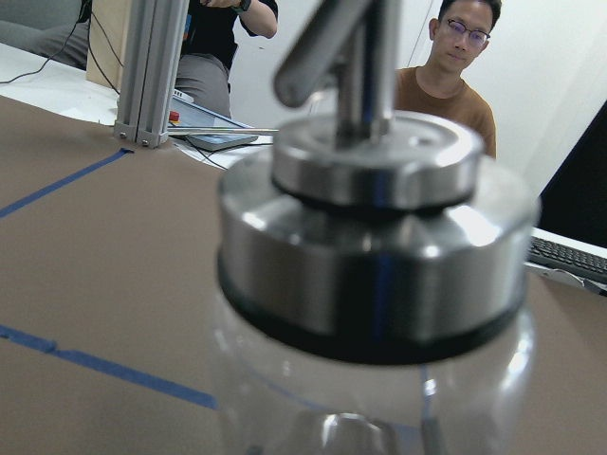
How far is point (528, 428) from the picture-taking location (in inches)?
13.63

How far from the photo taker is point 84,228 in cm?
40.5

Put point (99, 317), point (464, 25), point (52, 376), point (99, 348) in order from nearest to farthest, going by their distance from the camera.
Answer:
point (52, 376) < point (99, 348) < point (99, 317) < point (464, 25)

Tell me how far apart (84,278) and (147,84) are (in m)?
0.326

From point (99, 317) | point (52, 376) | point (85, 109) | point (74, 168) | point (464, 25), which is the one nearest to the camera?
point (52, 376)

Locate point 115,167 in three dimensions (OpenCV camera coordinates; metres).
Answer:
(-0.232, -0.072, 0.538)

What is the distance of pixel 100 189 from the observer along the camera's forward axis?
1.572ft

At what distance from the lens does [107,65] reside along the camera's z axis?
3.736 ft

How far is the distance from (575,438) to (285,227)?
29.3 centimetres

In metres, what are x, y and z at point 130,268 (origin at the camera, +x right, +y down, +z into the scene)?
(-0.148, 0.036, 0.373)

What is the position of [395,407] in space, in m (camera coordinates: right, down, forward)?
(0.053, 0.107, 0.259)

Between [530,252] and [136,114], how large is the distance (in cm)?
85.0

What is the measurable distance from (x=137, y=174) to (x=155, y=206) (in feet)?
0.262

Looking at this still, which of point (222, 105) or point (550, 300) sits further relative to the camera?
point (222, 105)

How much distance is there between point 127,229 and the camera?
0.424 meters

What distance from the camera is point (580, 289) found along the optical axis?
649 mm

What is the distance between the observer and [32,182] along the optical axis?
1.482ft

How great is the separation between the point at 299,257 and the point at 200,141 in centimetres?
75.3

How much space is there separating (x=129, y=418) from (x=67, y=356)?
61 millimetres

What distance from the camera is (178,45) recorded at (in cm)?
57.0

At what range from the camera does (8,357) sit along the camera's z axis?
10.31 inches

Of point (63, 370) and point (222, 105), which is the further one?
point (222, 105)
